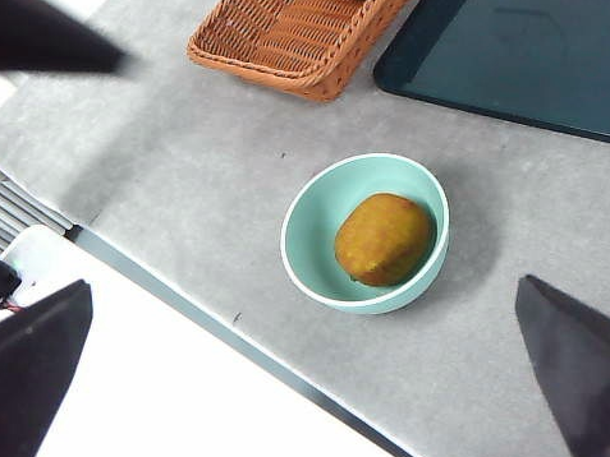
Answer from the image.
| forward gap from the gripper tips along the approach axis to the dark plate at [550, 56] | 14.8 inches. |
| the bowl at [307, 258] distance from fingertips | 11.8 inches. |
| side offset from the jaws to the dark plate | Right by 8.1 inches. |
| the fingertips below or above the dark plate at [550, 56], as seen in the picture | Below. |
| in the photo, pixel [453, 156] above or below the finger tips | Above. |
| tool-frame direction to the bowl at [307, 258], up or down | Down. |
